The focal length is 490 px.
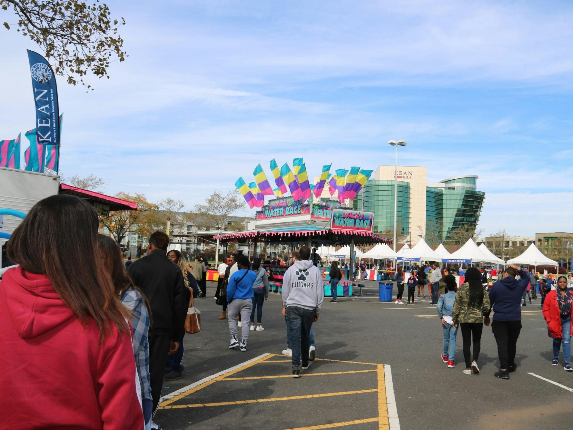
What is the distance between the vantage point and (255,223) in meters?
27.8

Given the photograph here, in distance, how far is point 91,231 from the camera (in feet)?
6.10

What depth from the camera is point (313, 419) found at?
17.6 feet

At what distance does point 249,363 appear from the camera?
7.94m

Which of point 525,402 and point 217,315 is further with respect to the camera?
point 217,315

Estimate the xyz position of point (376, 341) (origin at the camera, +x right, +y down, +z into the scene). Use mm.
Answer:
(1939, 2706, 10571)

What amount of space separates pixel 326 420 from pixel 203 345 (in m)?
4.53

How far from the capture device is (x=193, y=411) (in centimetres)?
553

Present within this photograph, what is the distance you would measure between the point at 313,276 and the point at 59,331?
5.88 m

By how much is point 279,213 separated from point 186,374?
19.1 metres

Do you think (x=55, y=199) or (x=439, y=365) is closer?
(x=55, y=199)

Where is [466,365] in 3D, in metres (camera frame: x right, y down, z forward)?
(2.89, 2.41, 7.90)

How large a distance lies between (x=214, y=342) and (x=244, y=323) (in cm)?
154

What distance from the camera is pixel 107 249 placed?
2.39 meters

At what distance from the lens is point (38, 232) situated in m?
1.79

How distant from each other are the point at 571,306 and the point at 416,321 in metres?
6.35

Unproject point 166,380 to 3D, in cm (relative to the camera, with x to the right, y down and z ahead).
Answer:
(-164, 226, 680)

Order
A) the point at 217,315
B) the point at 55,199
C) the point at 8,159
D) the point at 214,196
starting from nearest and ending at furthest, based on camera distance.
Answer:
the point at 55,199
the point at 217,315
the point at 8,159
the point at 214,196

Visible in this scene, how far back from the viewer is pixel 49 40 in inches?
339

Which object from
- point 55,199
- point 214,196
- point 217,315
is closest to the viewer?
point 55,199

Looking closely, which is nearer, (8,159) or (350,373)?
(350,373)

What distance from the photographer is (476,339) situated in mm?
7835

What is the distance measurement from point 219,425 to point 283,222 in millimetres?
20503
